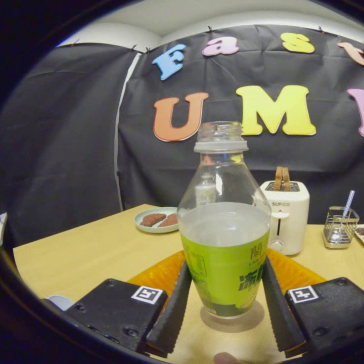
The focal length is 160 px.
Distance of the white toaster at column 288, row 218 relative to the plate at column 158, row 230?
0.379 m
How much distance separates the camera from the white toaster at column 288, row 218?
0.271 m
How far apart are the juice bottle at column 223, row 222 and the tabletop at column 102, row 248 in real space, point to point?
0.475 m
Compared with the juice bottle at column 223, row 222, is the tabletop at column 102, row 248 farther from the camera?
yes
For this image, determine the depth of the plate at column 158, row 230.
0.498 m
Need to know how much deeper pixel column 299, row 173 is than the orange ribbed coaster at column 163, row 273.
0.384 m
